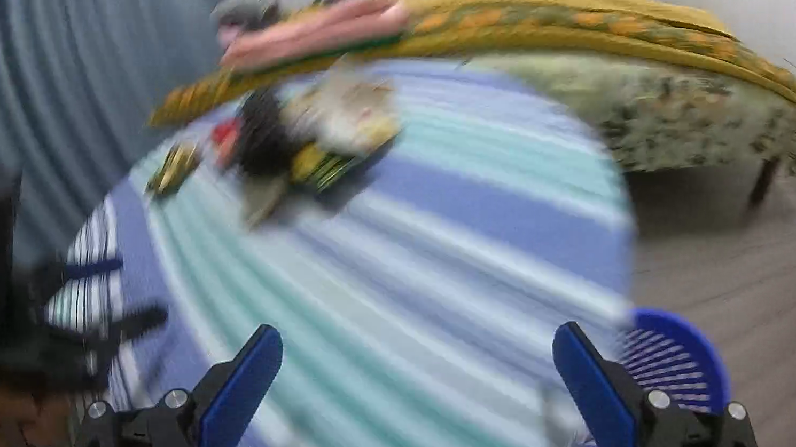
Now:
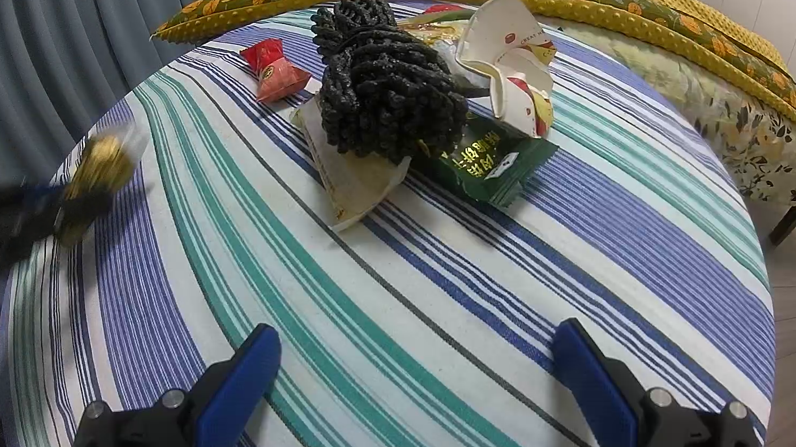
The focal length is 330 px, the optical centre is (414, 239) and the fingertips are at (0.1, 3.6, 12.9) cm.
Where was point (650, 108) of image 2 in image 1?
[513, 101]
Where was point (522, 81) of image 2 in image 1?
[366, 113]
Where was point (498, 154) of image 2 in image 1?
[344, 166]
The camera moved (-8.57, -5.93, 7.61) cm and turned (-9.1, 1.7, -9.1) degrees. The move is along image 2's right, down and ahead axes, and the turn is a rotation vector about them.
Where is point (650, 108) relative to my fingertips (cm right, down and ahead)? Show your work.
In image 1: (513, 101)
Lens distortion: too large to triangulate
Depth: about 20.9 cm
Right of the camera: about 20.0 cm
Down from the camera: about -11.1 cm
Offset = (right, down, depth) - fingertips = (20.0, -11.1, 20.9) - (0.1, 3.6, 12.9) = (19.9, -14.7, 8.0) cm
Between the fingers? no
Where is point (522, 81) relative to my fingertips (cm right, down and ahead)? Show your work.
In image 1: (366, 113)
Lens distortion: too large to triangulate
Depth: about 15.6 cm
Right of the camera: about 5.8 cm
Down from the camera: about -8.5 cm
Offset = (right, down, depth) - fingertips = (5.8, -8.5, 15.6) - (0.1, 3.6, 12.9) = (5.7, -12.1, 2.7) cm
Between the fingers? no
